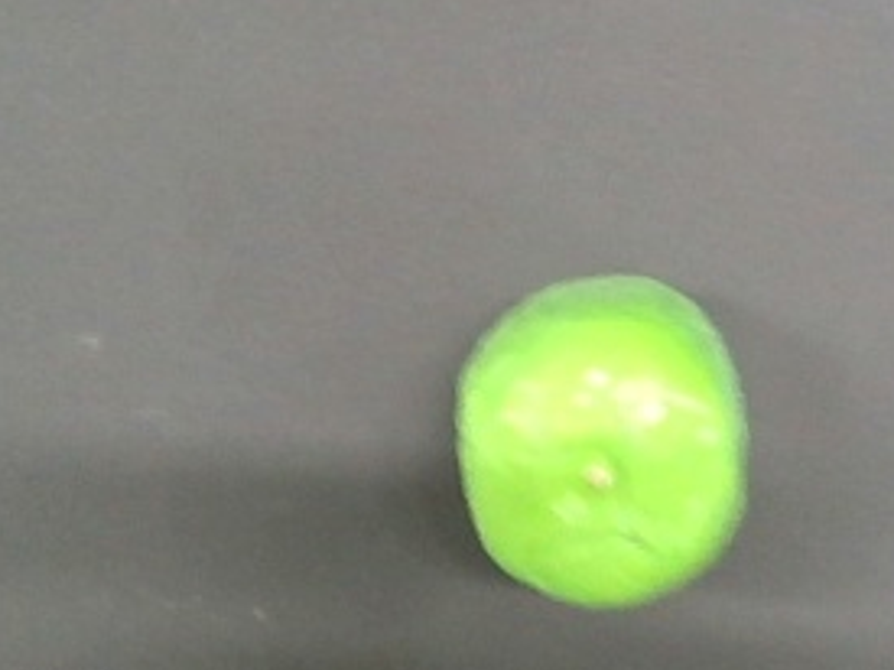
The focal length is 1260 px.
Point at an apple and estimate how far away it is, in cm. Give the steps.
Pixel: (603, 440)
Edges: (456, 442), (746, 442)
Span in pixels = 746 - 456 = 290 px
Real span: about 6.2 cm
Depth = focal length * real span / span in pixels = 1260 * 6.2 / 290 = 26.9 cm
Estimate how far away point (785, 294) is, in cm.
32.4
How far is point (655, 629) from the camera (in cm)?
33.5
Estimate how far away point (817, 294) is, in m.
0.324
